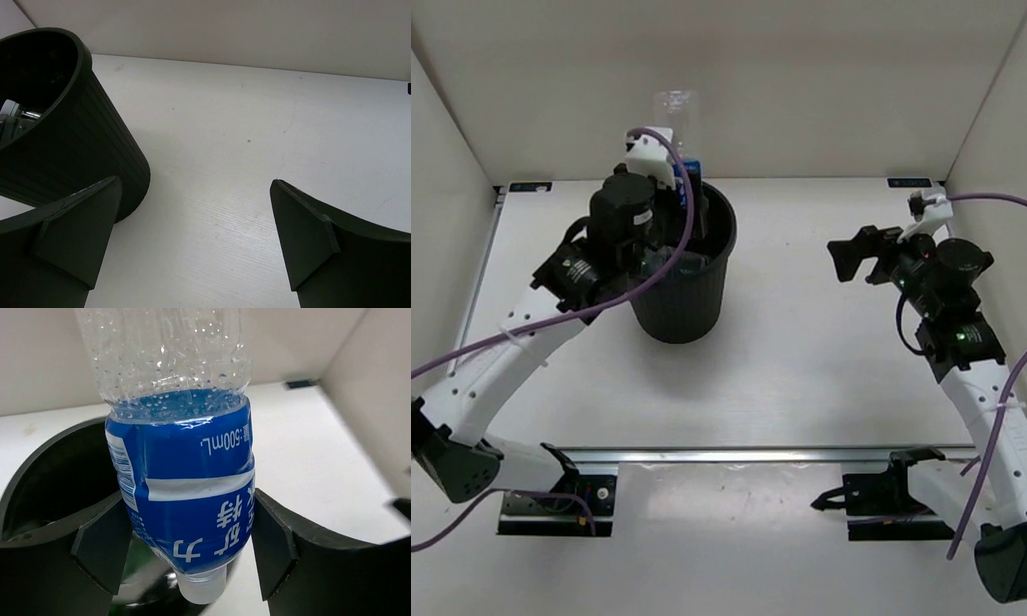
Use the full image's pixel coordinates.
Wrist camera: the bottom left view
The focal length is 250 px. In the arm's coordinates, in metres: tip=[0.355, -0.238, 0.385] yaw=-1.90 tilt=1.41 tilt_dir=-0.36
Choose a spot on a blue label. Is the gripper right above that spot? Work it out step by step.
Blue label: at (183, 481)
Where the gripper would land: (191, 492)
Error right in the image: about -0.010 m
Error up in the image: about -0.020 m (measured parallel to the ground, though from here the point appears above the landing spot)
Image right, in the arm's axes = (cos(yaw), sin(yaw)) = (cos(-1.90), sin(-1.90)) = (-0.323, -0.946)
Image up, in the arm's axes = (-sin(yaw), cos(yaw)) = (0.946, -0.323)
Move = error right * image right + error up * image up = -0.010 * (-0.323, -0.946) + (-0.020) * (0.946, -0.323) = (-0.016, 0.016) m
Goal = tip + move = (0.355, -0.238) + (-0.016, 0.016) = (0.339, -0.222) m
Length of the move = sqrt((-0.016)^2 + 0.016^2) = 0.023 m
Lined up (within 0.02 m)? 0.023 >= 0.02, so no
